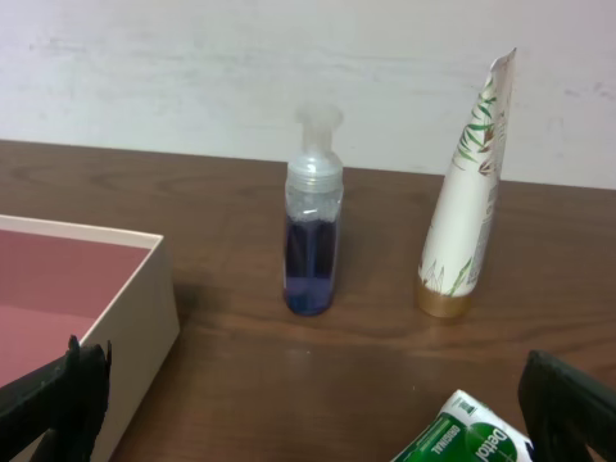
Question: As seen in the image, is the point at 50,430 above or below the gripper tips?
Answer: In the image, the point at 50,430 is below the gripper tips.

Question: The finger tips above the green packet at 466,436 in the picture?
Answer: Yes.

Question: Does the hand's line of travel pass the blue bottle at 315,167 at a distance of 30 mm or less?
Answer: yes

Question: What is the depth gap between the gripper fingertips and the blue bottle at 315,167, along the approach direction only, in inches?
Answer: Roughly 8.7 in.

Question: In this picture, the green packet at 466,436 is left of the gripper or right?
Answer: Right, as far as I can tell.

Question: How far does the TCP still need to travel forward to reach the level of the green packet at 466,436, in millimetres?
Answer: About 93 mm.

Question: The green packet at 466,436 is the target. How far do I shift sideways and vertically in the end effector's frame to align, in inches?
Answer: It's 3.4 in right and 5.2 in down in the gripper's frame.

